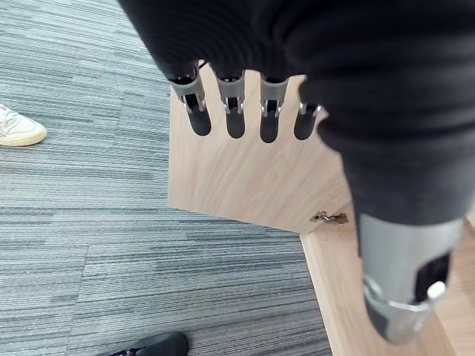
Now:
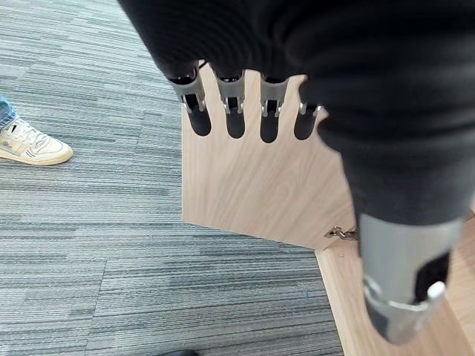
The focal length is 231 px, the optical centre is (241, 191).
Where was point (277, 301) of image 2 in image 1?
[263, 283]
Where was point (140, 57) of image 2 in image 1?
[119, 33]
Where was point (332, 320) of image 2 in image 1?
[314, 298]
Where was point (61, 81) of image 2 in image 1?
[32, 55]
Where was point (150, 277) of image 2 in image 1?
[135, 262]
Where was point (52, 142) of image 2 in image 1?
[24, 121]
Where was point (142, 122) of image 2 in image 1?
[122, 102]
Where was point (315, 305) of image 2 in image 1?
[299, 286]
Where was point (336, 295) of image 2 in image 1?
[319, 276]
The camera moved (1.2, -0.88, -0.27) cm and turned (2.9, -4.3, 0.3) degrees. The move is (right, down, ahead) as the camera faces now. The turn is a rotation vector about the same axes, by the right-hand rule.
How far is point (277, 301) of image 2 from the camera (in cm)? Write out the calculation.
In image 1: (263, 283)
Lens distortion: small
With the camera's turn undone = (263, 283) rotated by (-2.9, 4.3, -0.3) degrees = (282, 298)
Shift in x = 282 - 277 = 5 px, too small to triangulate
Depth by eye ≈ 56.1 cm
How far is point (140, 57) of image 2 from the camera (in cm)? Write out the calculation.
In image 1: (119, 33)
Lens distortion: small
With the camera's turn undone = (119, 33) rotated by (-2.9, 4.3, -0.3) degrees = (143, 55)
Shift in x = 143 - 140 = 3 px, too small to triangulate
Depth by eye ≈ 107.4 cm
